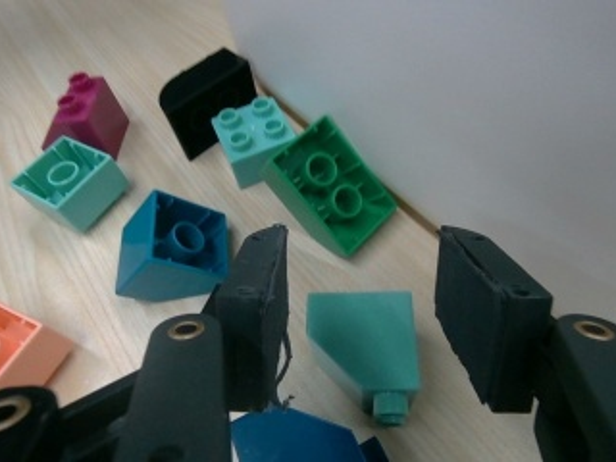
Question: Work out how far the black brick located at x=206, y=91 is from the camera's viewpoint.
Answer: 19.3 cm

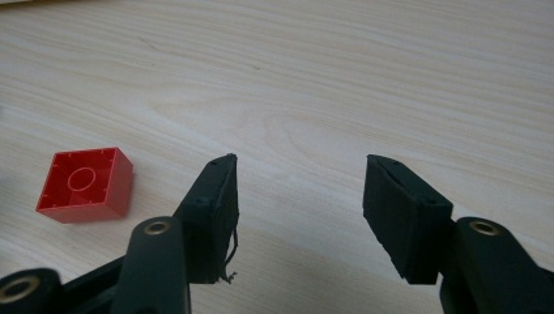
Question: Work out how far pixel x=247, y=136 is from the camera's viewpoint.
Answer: 17.6 cm

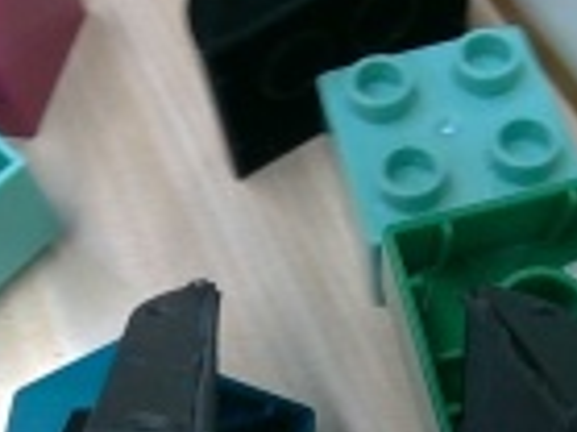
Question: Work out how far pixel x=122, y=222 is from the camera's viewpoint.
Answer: 15.3 cm

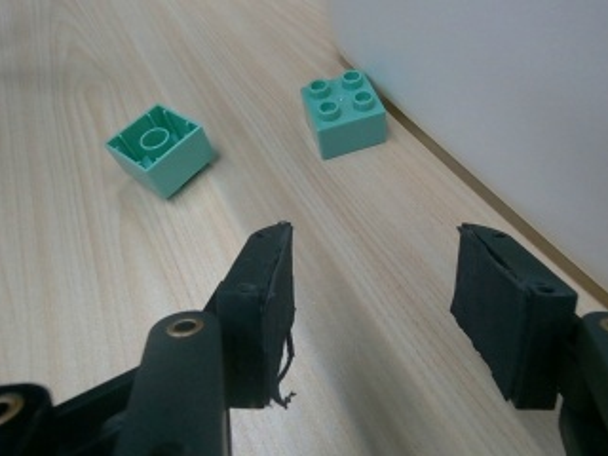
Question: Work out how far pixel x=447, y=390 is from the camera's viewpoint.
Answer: 12.7 cm

